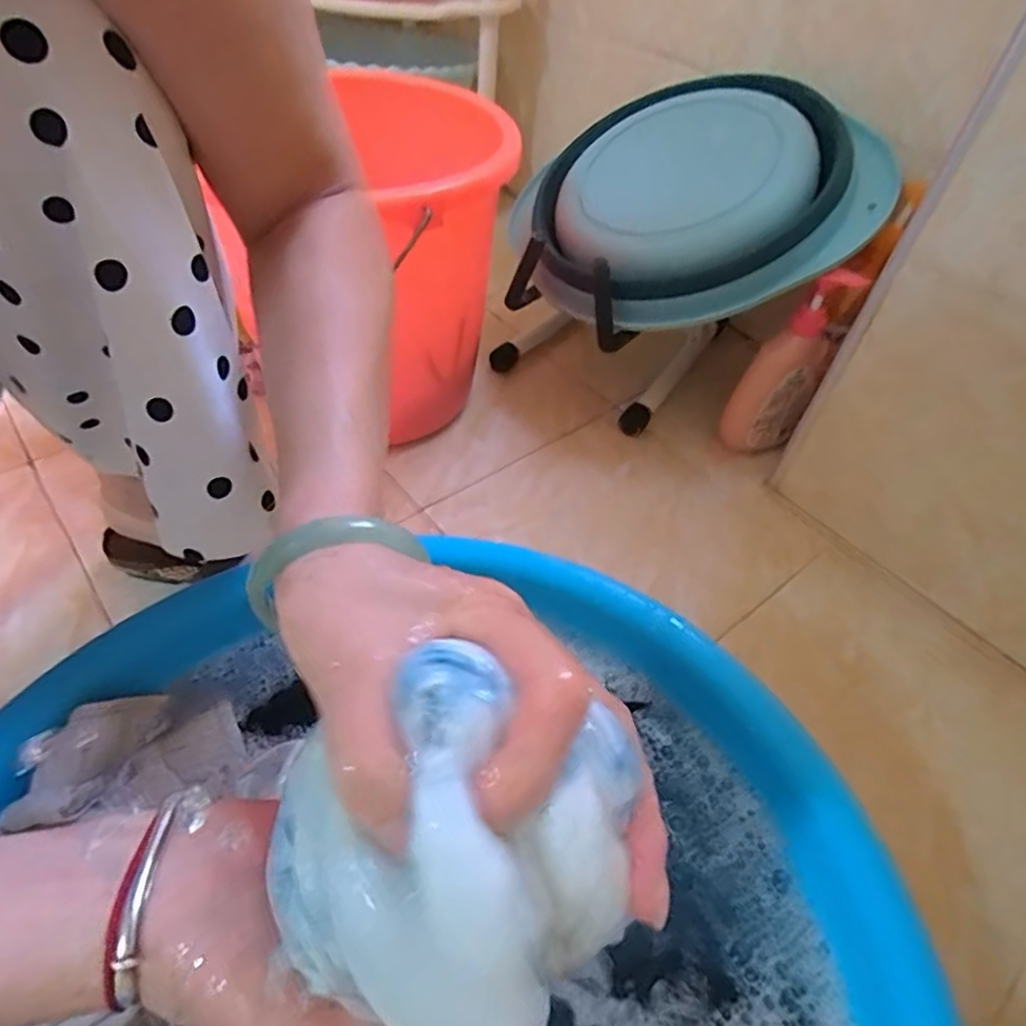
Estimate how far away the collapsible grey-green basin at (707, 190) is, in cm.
71.4
